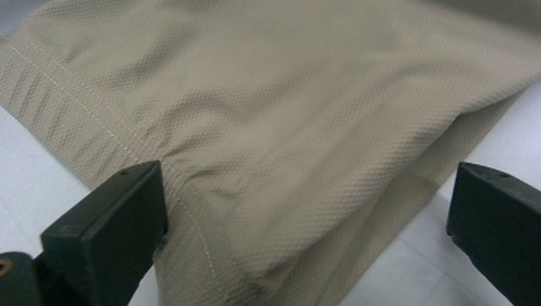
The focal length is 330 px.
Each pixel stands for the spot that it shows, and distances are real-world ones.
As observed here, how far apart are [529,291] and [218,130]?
0.095 m

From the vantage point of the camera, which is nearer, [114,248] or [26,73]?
[114,248]

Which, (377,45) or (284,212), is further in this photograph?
(377,45)

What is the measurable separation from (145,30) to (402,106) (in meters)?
0.113

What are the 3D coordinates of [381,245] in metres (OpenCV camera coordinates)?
(0.036, 0.030, 0.103)

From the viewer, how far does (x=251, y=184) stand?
10.3cm

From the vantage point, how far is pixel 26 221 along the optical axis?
13.3cm

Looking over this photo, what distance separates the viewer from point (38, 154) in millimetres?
145

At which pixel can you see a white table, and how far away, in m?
[5,196], 0.140 m

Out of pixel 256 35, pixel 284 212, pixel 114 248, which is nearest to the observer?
pixel 114 248

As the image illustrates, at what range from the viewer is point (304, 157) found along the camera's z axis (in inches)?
4.02

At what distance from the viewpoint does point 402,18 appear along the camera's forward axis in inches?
4.85

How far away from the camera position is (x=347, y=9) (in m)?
0.135

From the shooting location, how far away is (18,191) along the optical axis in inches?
5.48

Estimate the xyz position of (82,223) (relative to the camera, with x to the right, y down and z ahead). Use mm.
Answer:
(-36, 14, 63)

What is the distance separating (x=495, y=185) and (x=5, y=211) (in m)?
0.175

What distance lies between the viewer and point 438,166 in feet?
0.311

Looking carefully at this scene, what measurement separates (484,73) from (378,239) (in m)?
0.061
